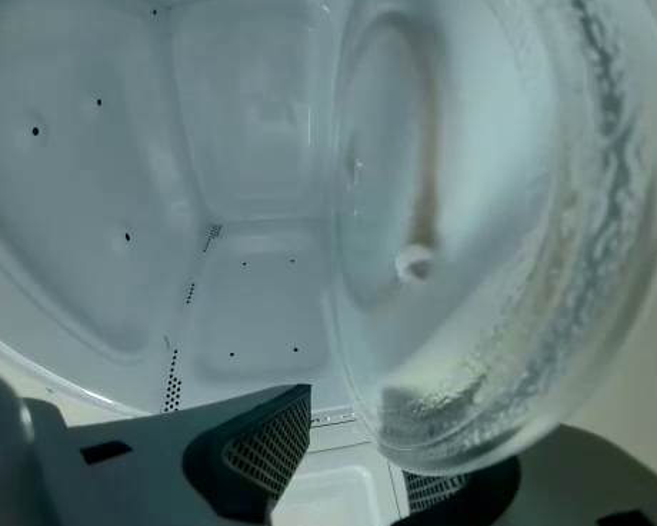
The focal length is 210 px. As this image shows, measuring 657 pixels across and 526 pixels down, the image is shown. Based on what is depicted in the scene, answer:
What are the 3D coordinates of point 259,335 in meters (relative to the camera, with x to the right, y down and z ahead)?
(-0.072, 0.073, 0.211)

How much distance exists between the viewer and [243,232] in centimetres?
30.4

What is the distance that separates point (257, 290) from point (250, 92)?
219 mm

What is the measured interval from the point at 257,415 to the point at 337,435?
12.6cm

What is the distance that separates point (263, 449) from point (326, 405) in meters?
0.115

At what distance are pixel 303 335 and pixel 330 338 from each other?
0.030 meters

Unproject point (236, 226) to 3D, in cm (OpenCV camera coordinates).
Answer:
(-13.3, -5.3, 30.5)

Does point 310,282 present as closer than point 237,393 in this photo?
No

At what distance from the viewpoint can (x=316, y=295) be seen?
0.252 m

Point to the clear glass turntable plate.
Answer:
(510, 190)

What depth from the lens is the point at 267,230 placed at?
0.309 m

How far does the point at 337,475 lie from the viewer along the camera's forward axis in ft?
0.425

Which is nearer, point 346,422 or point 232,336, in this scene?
point 346,422

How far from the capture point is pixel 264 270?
0.275 metres

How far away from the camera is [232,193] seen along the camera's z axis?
0.917 ft

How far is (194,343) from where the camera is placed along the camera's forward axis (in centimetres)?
18.7

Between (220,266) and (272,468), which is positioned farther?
(220,266)

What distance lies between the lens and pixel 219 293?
24.2 centimetres
